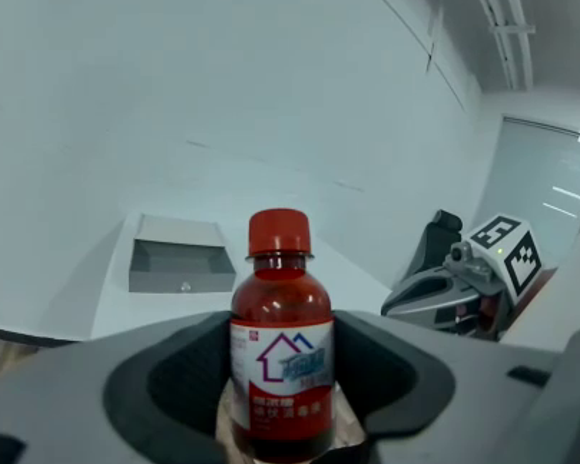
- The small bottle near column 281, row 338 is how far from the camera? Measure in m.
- 0.076 m
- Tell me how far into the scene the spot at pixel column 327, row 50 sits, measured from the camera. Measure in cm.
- 69.7 cm
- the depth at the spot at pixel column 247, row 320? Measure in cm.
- 8.2 cm
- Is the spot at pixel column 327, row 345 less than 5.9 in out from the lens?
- Yes
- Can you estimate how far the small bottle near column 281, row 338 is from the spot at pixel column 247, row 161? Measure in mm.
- 758 mm
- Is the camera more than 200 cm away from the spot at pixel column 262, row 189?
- No
